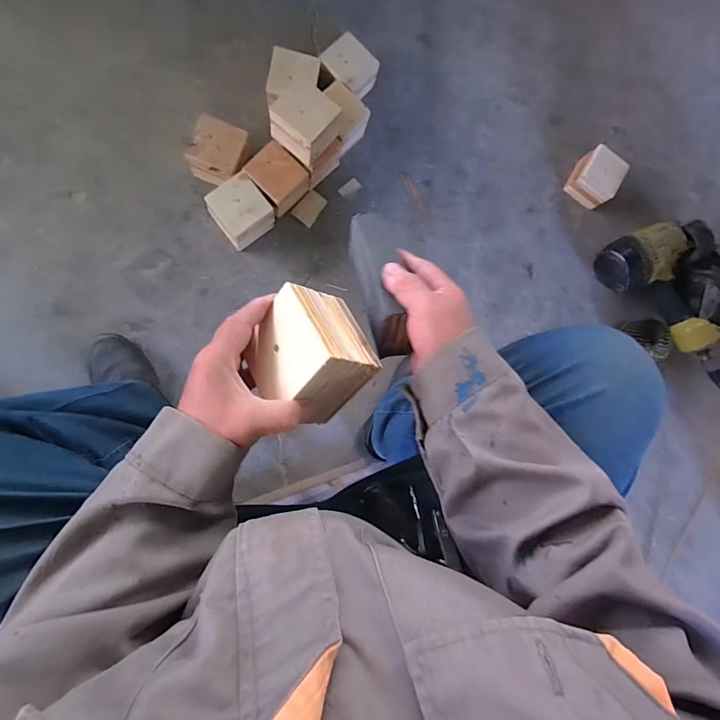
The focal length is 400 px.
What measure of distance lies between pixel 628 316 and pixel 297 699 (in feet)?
3.425

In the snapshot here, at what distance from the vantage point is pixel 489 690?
0.586 ft

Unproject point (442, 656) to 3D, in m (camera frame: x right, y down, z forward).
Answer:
(0.040, 0.144, 0.196)

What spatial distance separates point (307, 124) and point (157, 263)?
1.277ft

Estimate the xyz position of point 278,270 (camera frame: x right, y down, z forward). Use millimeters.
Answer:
(-168, -184, 829)

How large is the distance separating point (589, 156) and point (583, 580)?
983mm

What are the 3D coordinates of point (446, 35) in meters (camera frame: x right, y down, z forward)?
(0.202, -0.756, 0.937)

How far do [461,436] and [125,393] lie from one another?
559mm

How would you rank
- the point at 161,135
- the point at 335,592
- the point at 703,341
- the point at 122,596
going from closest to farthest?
the point at 335,592
the point at 122,596
the point at 161,135
the point at 703,341

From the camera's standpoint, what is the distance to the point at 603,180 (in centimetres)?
90.6

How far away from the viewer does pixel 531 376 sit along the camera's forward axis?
1.412 feet

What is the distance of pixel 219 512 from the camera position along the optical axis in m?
0.336

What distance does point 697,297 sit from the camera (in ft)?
2.940

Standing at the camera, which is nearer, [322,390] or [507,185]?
[322,390]

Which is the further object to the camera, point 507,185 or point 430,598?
point 507,185

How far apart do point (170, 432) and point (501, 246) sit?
0.795 metres

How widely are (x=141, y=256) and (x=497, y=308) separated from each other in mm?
735

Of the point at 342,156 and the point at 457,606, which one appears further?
the point at 342,156

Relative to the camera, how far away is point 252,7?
87.5cm

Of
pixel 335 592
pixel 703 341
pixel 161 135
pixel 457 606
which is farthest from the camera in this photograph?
pixel 703 341

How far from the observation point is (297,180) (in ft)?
2.545

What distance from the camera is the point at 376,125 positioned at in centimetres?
89.8

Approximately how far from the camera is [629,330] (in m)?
0.896
